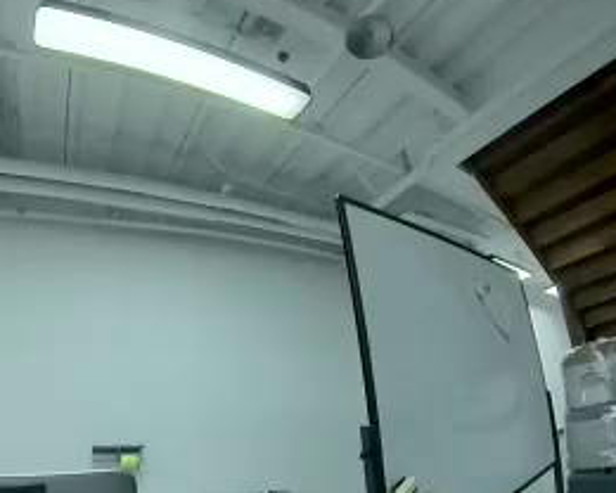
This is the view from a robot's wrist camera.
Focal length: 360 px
Prompt: I'm checking: the surface at [100, 335] further than 0.9 m from the camera? Format: JSON
Response: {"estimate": true}

Prompt: Which one is deeper in the image, the white board at [453, 385] or the surface at [557, 235]? Format: JSON
Response: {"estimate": "surface at [557, 235]"}

Prompt: What is the depth value of the surface at [240, 8]? [meters] Format: JSON
Response: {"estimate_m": 1.56}

Prompt: the surface at [458, 328] further from lens than the surface at [508, 297]
Format: JSON
Response: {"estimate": false}

Prompt: The surface at [309, 465] is how far from the camera? [meters] Format: JSON
Response: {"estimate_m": 2.24}

Prompt: Report the depth value at the surface at [140, 58]. [meters] Format: JSON
Response: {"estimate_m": 1.32}

Prompt: distance the white board at [453, 385] and the surface at [240, 8]
[meters] Format: JSON
Response: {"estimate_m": 1.76}

